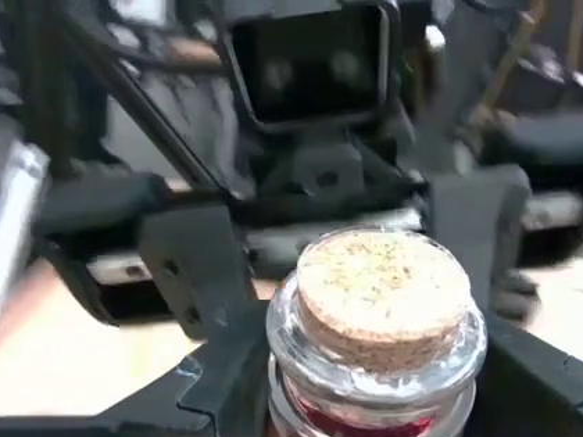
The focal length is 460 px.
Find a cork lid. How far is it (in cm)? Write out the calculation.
Location: (383, 282)
Edge pixels: (299, 301), (469, 301)
Size in the image = 469 − 299 = 170 px
Physical size ≈ 2.8 cm
Depth = focal length × physical size / size in the image = 460 × 2.8 / 170 = 7.6 cm
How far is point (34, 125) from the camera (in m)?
0.401
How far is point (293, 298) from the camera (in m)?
0.083
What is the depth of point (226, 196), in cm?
14.7
